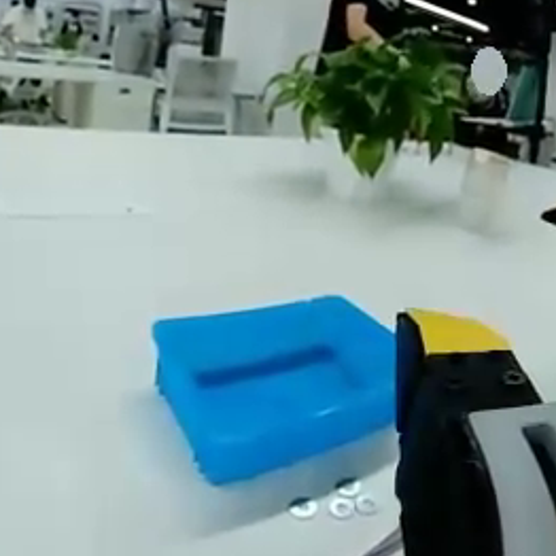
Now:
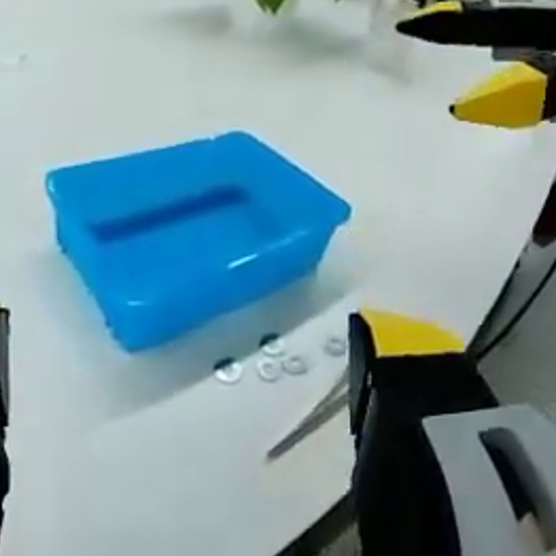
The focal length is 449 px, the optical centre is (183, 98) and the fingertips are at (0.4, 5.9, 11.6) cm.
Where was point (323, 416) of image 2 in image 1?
[386, 549]
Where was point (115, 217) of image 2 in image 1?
[215, 367]
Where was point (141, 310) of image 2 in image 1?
[228, 449]
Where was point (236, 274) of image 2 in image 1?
[319, 423]
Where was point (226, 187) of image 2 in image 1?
[318, 346]
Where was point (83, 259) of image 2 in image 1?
[180, 402]
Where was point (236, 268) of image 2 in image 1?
[320, 417]
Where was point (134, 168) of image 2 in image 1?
[235, 324]
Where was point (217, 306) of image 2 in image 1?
[299, 450]
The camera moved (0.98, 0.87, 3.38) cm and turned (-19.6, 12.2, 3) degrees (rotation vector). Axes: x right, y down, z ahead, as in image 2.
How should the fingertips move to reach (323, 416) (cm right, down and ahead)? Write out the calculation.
In image 1: (386, 549)
Lens distortion: too large to triangulate
Estimated depth ~ 18.4 cm
Right of the camera ~ 7.3 cm
Down from the camera ~ 16.7 cm
From the fingertips = (right, down, depth) - fingertips = (7.3, 16.7, 18.4) - (0.4, 5.9, 11.6) = (6.9, 10.8, 6.8) cm
Would the fingertips close on that exact spot? no
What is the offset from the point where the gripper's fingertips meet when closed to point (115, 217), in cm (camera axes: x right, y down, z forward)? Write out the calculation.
In image 1: (215, 367)
Lens distortion: too large to triangulate
Estimated depth ~ 30.7 cm
Right of the camera ~ -4.8 cm
Down from the camera ~ 8.4 cm
From the fingertips = (right, down, depth) - fingertips = (-4.8, 8.4, 30.7) - (0.4, 5.9, 11.6) = (-5.2, 2.5, 19.1) cm
Would the fingertips close on that exact spot? no
